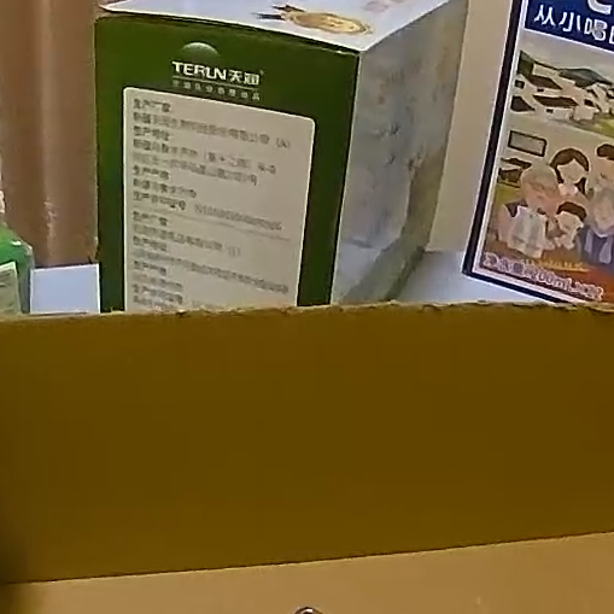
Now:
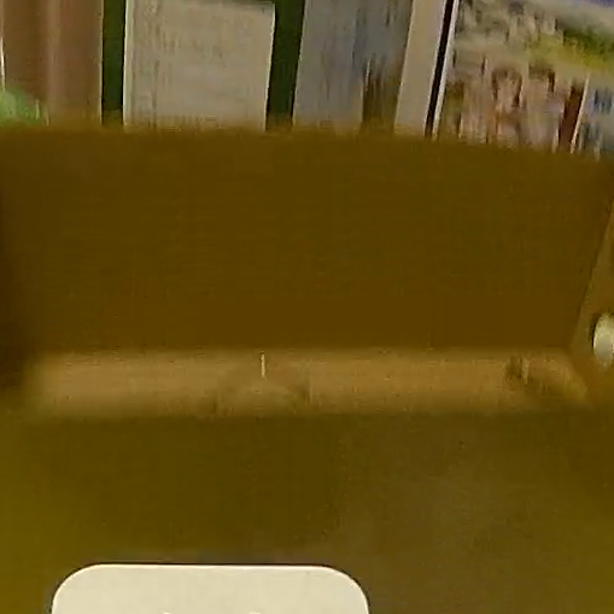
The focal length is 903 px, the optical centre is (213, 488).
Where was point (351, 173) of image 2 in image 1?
[419, 360]
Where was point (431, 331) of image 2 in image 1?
[503, 522]
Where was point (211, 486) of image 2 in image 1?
out of view
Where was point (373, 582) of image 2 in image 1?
out of view
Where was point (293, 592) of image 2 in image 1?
out of view
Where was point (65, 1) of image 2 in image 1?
[60, 40]
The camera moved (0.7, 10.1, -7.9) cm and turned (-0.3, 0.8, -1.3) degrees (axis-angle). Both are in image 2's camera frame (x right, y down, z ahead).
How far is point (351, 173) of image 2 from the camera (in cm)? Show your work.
Match in image 1: (419, 360)
Lens distortion: too large to triangulate
Estimated depth ≈ 40.4 cm
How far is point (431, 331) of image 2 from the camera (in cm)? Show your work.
Match in image 1: (503, 522)
Lens distortion: too large to triangulate
Estimated depth ≈ 47.4 cm
